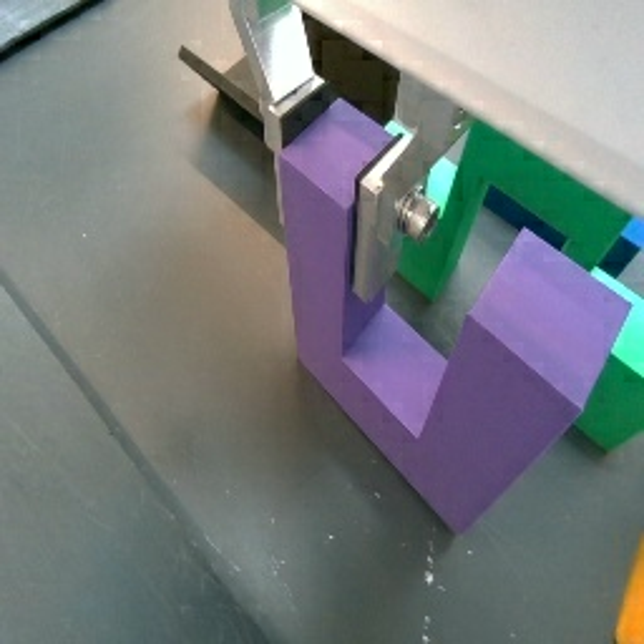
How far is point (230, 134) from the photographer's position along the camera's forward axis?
10.97 inches

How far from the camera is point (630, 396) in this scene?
16.7 centimetres

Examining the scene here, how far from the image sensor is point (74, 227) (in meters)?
0.243

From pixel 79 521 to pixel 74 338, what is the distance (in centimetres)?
9.4

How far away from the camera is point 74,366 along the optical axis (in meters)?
0.206

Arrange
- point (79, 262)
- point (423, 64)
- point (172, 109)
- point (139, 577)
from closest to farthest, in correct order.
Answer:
point (423, 64), point (139, 577), point (79, 262), point (172, 109)

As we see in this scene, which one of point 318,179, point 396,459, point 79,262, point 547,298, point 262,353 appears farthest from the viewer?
point 79,262

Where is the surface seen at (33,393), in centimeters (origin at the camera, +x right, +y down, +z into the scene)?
(-12.6, 2.4, 17.5)

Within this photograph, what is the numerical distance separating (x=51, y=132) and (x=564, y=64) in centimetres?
32.3

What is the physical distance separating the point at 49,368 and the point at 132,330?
4.1 centimetres

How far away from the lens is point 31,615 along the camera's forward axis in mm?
119

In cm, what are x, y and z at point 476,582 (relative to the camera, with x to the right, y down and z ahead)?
(7.0, 8.5, 16.8)

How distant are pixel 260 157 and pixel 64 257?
0.131m

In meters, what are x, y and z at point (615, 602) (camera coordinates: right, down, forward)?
(0.128, 0.090, 0.166)

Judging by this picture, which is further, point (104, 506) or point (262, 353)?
point (262, 353)

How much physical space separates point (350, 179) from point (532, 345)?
0.062 m

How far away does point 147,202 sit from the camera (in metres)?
0.252

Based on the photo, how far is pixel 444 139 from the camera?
3.87 inches

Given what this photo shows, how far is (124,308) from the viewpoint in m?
0.220

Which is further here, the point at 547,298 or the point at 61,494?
the point at 61,494

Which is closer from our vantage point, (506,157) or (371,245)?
(371,245)

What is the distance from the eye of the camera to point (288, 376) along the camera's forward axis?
205mm

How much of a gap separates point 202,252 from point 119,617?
150 mm
